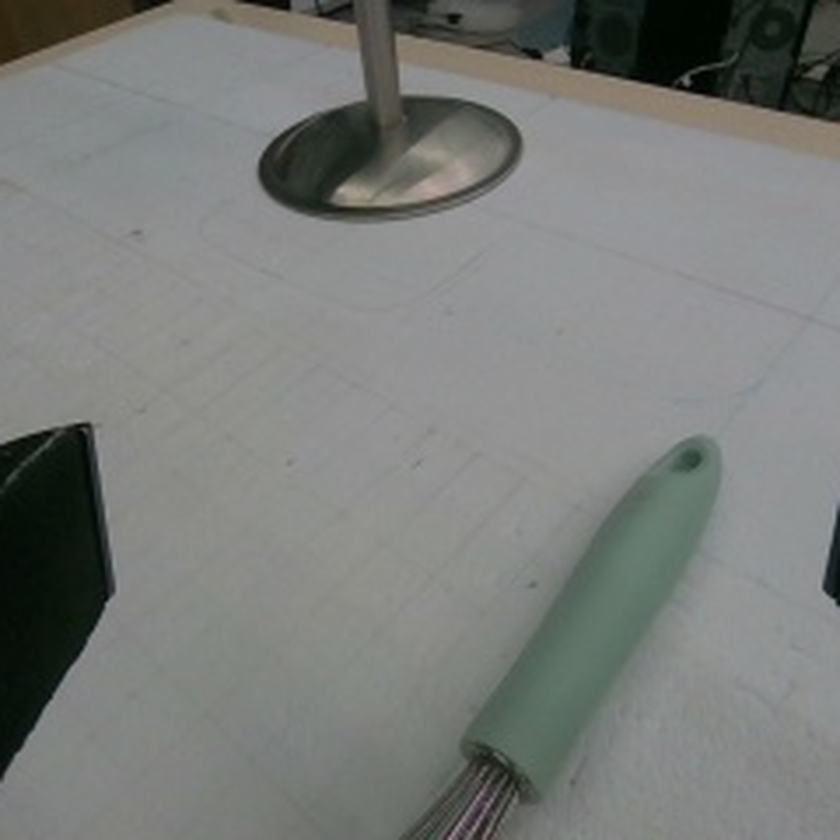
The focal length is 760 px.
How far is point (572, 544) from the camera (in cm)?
22.1
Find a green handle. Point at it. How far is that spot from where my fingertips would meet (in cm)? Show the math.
Where the fingertips would meet: pixel (444, 463), depth ~ 11.2 cm
Green handle: pixel (607, 614), depth ~ 18.6 cm
Ahead = object depth - fingertip depth = 18.6 - 11.2 = 7.4 cm
Right of the fingertips ~ 4.6 cm
Down from the fingertips ~ 4.1 cm
Total distance = sqrt(ahead**2 + right**2 + down**2) = sqrt(7.4**2 + 4.6**2 + 4.1**2) = 9.6 cm
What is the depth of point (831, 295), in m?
0.288
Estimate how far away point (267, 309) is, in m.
0.325
